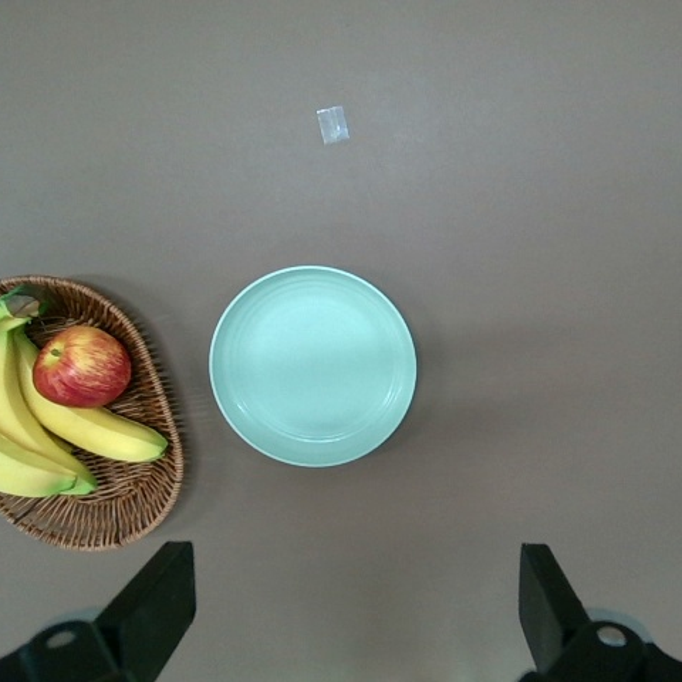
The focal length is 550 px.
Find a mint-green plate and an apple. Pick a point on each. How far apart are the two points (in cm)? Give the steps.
Mint-green plate: at (311, 354), depth ≈ 54.3 cm
Apple: at (81, 370), depth ≈ 46.8 cm
Offset across the image ≈ 18.7 cm
Depth offset = 54.3 - 46.8 = 7.5 cm
Total distance = √(offset across the image² + depth offset²) = √(18.7² + 7.5²) = 20.1 cm
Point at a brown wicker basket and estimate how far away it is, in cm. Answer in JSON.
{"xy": [135, 496], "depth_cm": 56.2}
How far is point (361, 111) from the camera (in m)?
0.501
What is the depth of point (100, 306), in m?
0.504
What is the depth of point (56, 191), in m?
0.511
